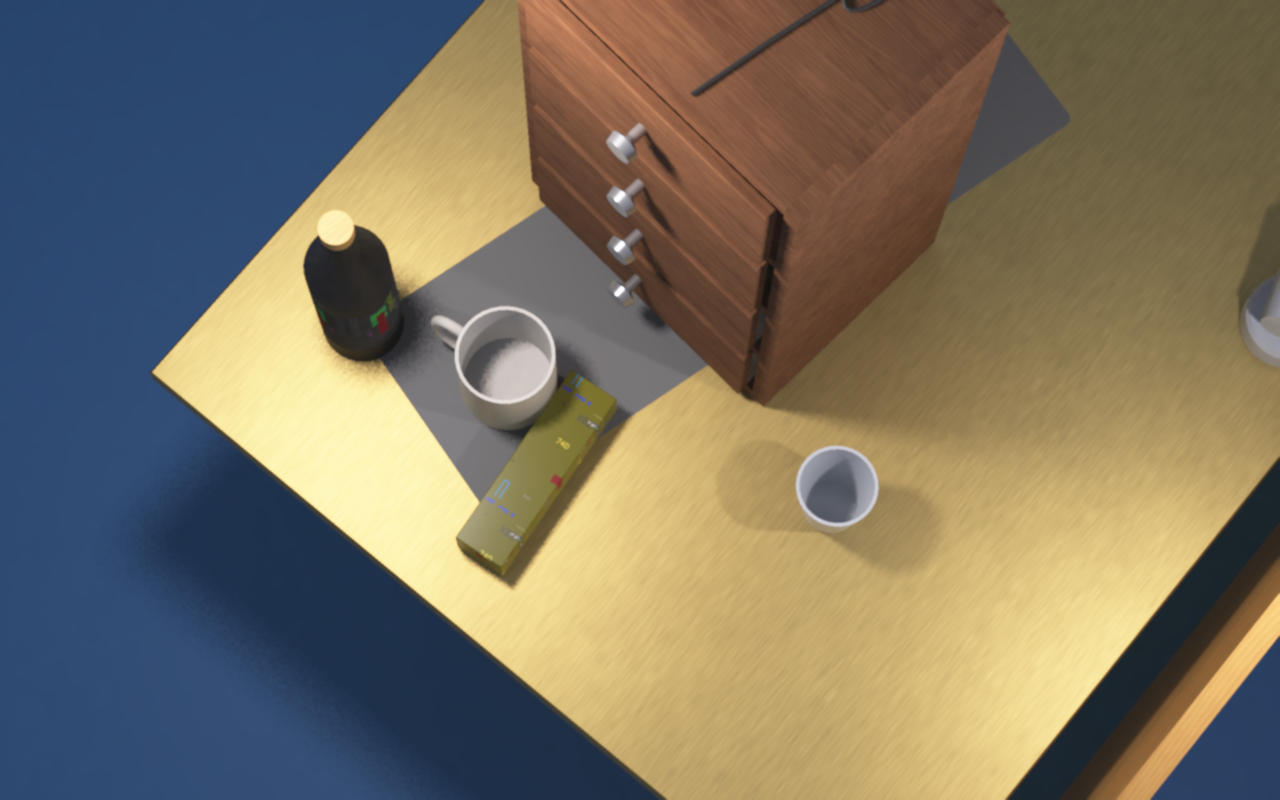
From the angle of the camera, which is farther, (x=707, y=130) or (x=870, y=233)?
(x=870, y=233)

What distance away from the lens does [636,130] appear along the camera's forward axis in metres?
2.44

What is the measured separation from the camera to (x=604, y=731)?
283.4cm

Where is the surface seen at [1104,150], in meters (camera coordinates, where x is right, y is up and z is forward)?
(0.438, 0.235, 2.969)

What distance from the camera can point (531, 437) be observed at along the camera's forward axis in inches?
112.49

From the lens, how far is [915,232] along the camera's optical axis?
2.81 meters

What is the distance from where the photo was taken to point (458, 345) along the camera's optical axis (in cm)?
281.2

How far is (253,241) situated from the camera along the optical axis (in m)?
3.58

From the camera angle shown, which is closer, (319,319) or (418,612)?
(319,319)

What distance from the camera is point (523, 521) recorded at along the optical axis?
2839 millimetres

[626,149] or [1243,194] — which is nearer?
[626,149]

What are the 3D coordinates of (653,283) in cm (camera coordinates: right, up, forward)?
(1.2, 10.4, 282.3)

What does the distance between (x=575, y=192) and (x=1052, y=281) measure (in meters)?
0.47

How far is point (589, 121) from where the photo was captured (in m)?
2.56

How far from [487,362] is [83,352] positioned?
2.618ft

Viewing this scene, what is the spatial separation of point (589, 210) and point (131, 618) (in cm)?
93.6

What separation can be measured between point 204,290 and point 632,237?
38.58 inches
